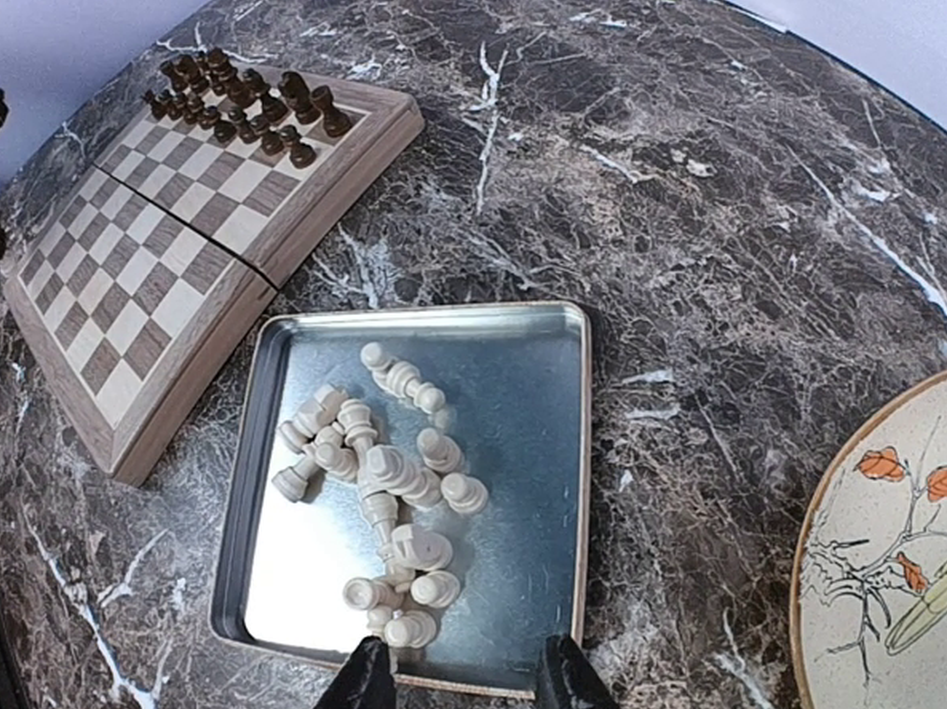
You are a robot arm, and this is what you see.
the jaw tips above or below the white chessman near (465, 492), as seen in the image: below
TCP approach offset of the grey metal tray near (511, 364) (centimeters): 16.7
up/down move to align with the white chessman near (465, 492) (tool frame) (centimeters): down 4.1
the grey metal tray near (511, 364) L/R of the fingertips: right
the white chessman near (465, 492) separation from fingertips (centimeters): 11.6
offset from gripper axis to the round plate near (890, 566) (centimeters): right 17.3, then down 5.2
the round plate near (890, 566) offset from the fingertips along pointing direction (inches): 2.2
